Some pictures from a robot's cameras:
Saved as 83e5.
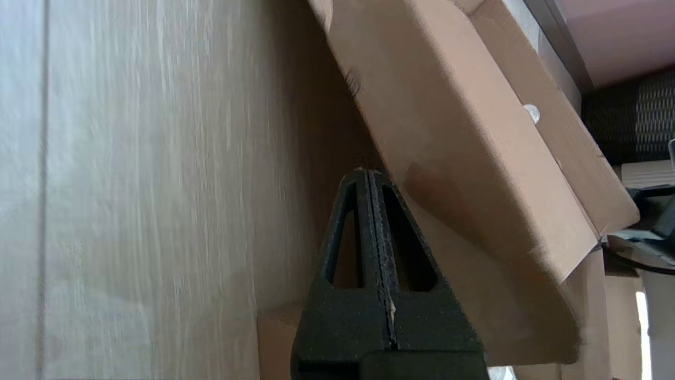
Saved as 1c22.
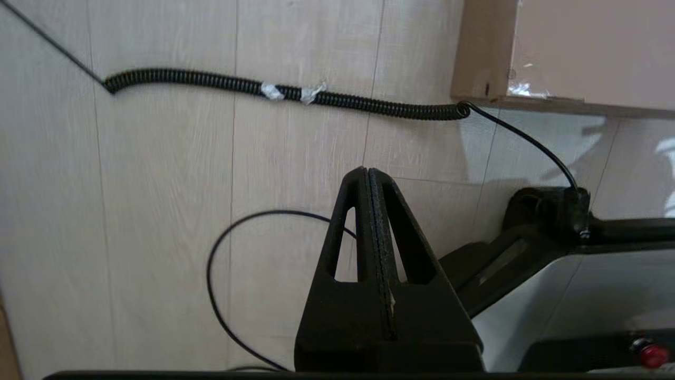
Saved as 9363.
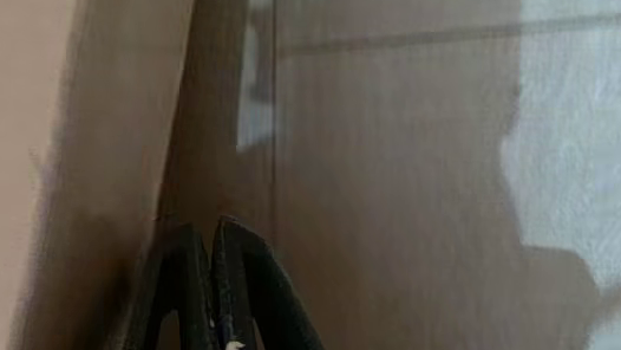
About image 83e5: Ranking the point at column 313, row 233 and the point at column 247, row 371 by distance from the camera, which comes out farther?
The point at column 313, row 233
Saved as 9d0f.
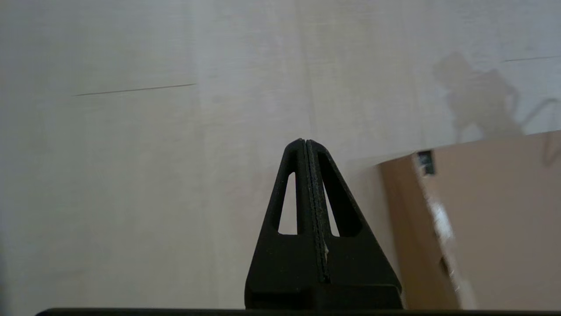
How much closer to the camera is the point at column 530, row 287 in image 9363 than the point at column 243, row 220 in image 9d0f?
19.6 cm
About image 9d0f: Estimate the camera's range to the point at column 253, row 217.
~37.7 cm
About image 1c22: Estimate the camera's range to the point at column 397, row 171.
~54.7 cm
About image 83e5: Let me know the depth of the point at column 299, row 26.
~27.0 cm
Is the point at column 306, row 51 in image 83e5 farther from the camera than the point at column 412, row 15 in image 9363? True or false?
True
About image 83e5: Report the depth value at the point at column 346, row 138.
~29.9 cm
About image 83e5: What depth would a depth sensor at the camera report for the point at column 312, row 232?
~25.0 cm
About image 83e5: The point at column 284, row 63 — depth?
~25.3 cm
